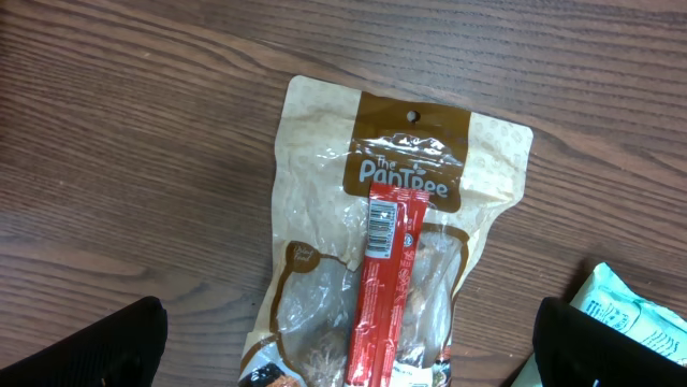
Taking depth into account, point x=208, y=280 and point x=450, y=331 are 167 millimeters apart.
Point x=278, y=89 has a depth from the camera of 215 millimeters.
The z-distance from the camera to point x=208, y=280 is 241 millimeters.
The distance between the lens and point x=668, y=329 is 213 millimeters.
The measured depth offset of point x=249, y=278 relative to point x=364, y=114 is 33 millimeters.
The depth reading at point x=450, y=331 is 230 millimeters.
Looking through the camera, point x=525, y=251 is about 235 millimeters away.
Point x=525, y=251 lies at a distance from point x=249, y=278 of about 189 millimeters.
